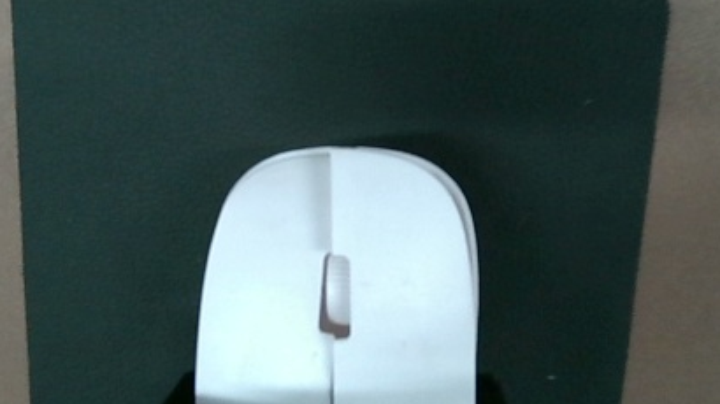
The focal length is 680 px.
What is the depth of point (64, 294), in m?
0.18
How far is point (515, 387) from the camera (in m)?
0.18
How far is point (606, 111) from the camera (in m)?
0.17
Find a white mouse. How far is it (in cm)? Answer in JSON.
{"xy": [338, 332], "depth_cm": 13.6}
